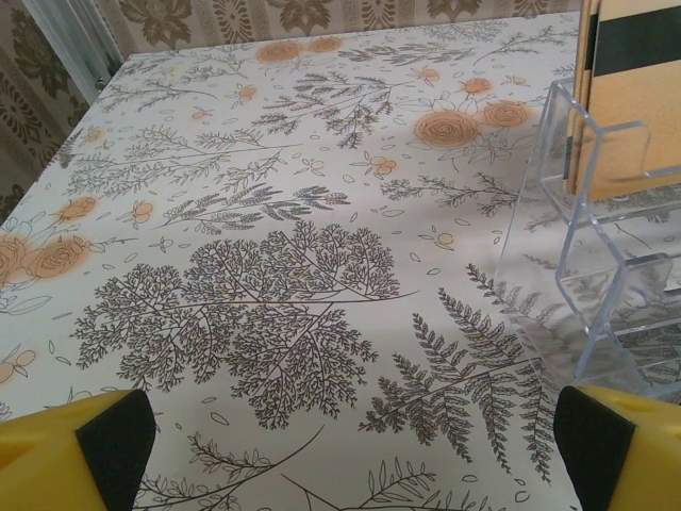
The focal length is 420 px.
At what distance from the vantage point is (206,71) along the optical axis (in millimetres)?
351

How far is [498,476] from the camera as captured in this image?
140 millimetres

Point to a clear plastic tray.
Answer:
(596, 267)

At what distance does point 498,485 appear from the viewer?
13.8 centimetres

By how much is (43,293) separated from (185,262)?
7.6 centimetres

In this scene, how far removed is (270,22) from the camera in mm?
402

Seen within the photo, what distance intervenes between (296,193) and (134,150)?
0.436ft

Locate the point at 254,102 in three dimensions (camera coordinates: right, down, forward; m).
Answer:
(-0.067, -0.116, 0.311)

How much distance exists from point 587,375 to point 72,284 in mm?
244

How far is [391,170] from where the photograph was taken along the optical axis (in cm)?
24.5

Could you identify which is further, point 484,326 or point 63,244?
point 63,244

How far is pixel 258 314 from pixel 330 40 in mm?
277

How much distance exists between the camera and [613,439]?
0.07 metres

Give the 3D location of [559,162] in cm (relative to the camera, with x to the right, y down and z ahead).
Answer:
(6.6, -2.9, 12.7)

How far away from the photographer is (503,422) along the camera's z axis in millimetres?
151

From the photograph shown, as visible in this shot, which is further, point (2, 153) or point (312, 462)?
point (2, 153)

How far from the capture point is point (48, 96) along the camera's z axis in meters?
0.38

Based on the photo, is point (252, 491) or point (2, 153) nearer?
point (252, 491)
